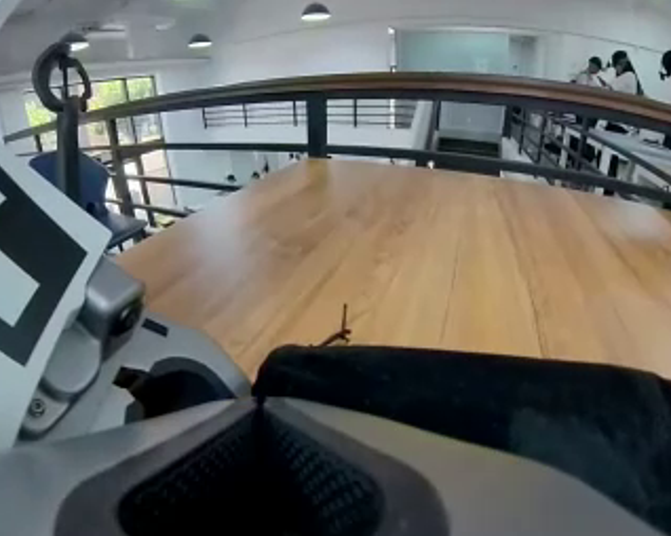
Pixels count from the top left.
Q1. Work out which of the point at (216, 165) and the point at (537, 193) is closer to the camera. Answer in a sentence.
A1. Of the point at (216, 165) and the point at (537, 193), the camera is closer to the point at (537, 193).

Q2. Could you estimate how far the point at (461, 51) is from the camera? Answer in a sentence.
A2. The range from the camera to the point at (461, 51) is 5.47 m.

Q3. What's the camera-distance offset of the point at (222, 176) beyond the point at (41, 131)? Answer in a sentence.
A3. In this image, the point at (222, 176) is behind the point at (41, 131) by roughly 5.38 m.

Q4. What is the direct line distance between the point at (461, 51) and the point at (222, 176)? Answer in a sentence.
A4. A string stretched from the point at (461, 51) to the point at (222, 176) would measure 5.88 m.

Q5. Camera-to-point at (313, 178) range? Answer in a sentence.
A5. Measured from the camera, the point at (313, 178) is 0.70 m away.

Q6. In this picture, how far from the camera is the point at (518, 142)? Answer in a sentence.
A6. The point at (518, 142) lies at roughly 4.55 m from the camera.

